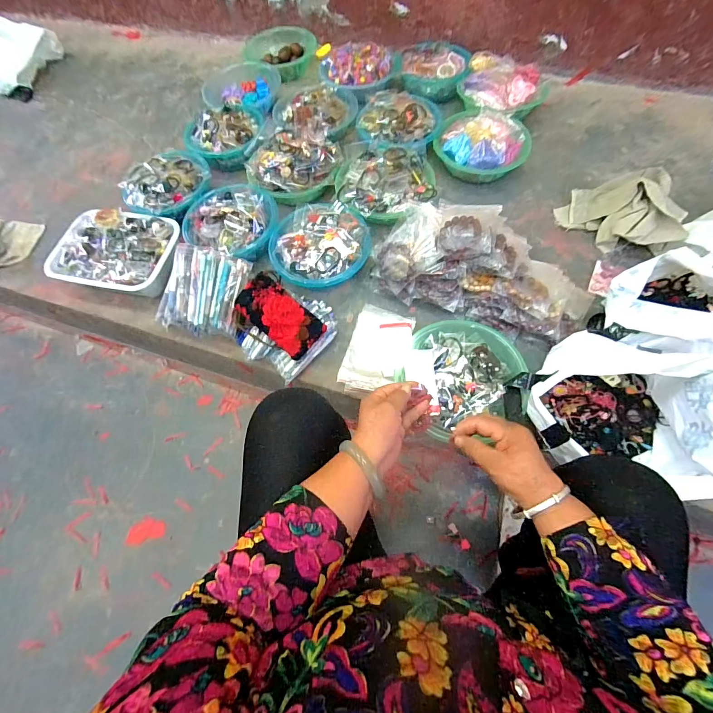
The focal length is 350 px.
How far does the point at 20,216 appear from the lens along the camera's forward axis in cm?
100.9

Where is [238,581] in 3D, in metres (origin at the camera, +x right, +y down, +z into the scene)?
(-0.105, 0.200, 0.316)

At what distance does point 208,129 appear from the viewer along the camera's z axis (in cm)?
96.6

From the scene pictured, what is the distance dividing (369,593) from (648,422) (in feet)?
1.95

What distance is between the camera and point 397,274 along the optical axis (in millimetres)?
775

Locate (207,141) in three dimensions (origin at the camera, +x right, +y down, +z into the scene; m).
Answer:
(-0.400, -0.578, 0.954)

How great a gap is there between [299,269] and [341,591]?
1.969ft

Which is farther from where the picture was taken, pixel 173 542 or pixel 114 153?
pixel 114 153

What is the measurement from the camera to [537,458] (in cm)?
36.5

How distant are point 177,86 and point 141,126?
206 mm

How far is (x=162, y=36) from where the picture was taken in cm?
140.5

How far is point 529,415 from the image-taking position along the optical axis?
0.61 m

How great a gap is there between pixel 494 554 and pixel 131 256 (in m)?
1.03

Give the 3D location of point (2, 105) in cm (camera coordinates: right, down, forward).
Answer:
(-125.6, -88.9, 125.7)

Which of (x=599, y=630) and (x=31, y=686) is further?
(x=31, y=686)

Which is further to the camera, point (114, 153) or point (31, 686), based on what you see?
point (114, 153)

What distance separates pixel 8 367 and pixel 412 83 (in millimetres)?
1464

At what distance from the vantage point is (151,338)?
84.5 centimetres

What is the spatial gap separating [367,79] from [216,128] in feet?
1.54

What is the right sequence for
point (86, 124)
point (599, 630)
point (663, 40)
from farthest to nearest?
point (86, 124)
point (663, 40)
point (599, 630)

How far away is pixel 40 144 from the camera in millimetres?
1139

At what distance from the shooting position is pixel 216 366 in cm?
95.3

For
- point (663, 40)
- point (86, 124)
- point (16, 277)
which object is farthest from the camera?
point (86, 124)
